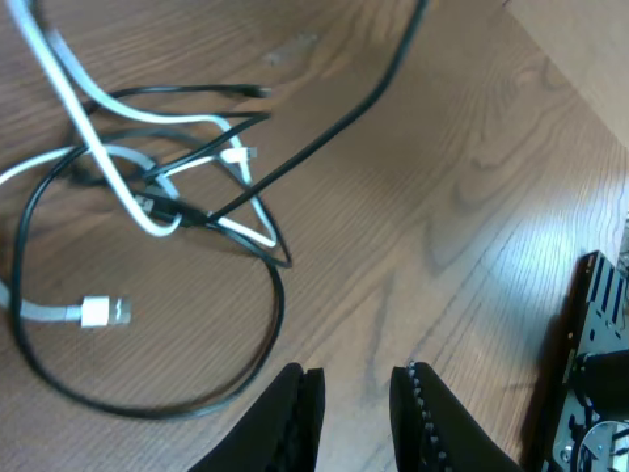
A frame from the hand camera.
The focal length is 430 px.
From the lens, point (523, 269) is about 47.1 cm away.
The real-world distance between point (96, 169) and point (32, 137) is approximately 4.2 cm.
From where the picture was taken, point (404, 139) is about 46.4 cm away.
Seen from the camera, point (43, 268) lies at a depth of 27.0 cm.
